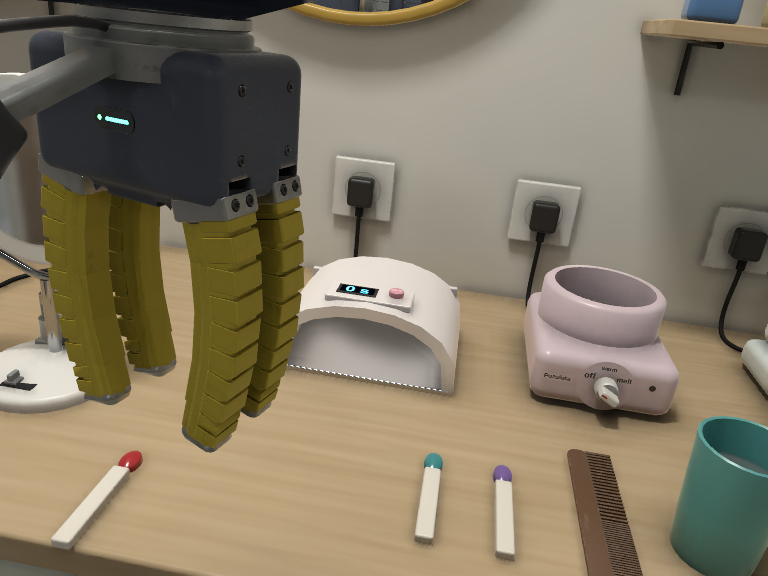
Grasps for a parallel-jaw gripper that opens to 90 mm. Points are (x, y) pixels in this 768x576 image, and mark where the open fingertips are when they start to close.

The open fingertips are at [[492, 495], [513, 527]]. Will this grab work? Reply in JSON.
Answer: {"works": false, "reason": "too_narrow"}

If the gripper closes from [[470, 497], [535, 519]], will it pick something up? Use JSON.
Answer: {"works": true}

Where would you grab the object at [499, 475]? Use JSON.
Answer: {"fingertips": [[480, 506], [525, 514]]}

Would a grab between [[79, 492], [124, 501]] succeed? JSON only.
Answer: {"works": true}

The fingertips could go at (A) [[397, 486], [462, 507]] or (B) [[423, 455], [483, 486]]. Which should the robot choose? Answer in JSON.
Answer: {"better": "A", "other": "slips"}

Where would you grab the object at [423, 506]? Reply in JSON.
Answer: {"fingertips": [[407, 493], [451, 501]]}

